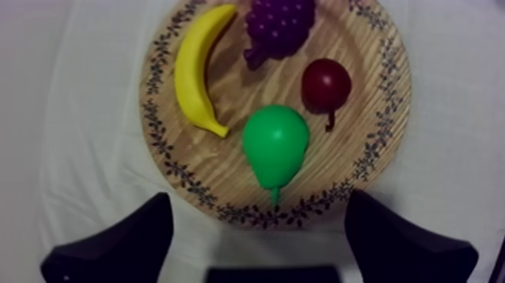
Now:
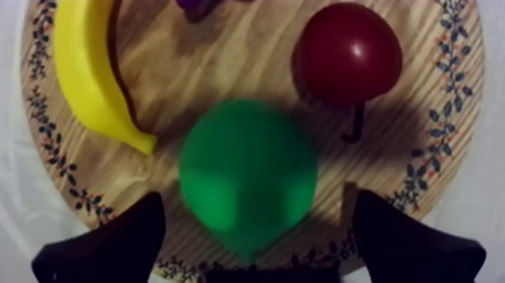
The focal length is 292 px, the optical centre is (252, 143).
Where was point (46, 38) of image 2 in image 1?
[160, 71]
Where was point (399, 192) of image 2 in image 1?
[361, 159]
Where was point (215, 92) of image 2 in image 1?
[261, 106]
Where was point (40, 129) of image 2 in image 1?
[150, 124]
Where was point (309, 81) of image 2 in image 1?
[305, 95]
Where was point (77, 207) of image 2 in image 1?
[167, 173]
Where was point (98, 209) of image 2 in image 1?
[183, 174]
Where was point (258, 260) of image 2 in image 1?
[281, 203]
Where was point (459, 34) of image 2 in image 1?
[393, 69]
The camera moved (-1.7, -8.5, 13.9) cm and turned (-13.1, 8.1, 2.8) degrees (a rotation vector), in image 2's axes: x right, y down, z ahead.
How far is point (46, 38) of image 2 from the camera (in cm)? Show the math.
Match in image 1: (160, 71)
Lens distortion: too large to triangulate
Estimated depth ≈ 17.0 cm
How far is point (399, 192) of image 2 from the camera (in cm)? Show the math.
Match in image 1: (361, 159)
Lens distortion: too large to triangulate
Estimated depth ≈ 15.7 cm
